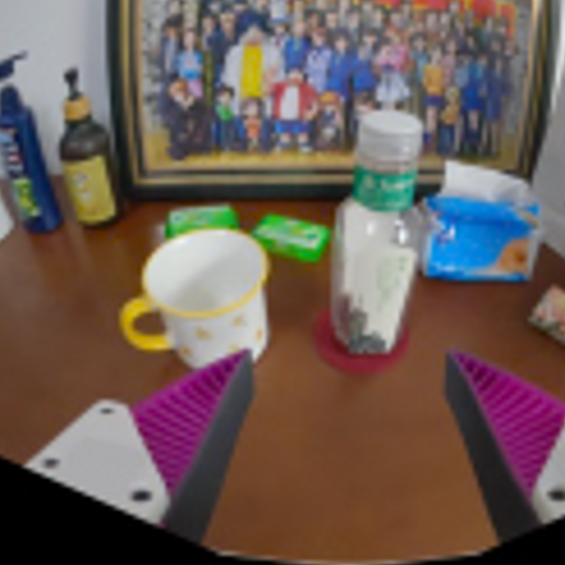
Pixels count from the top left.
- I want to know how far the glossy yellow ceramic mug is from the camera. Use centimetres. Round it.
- Somewhere near 37 cm.
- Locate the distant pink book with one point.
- I can't answer that: there isn't a distant pink book in the photo.
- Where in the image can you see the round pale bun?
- I can't see the round pale bun here.
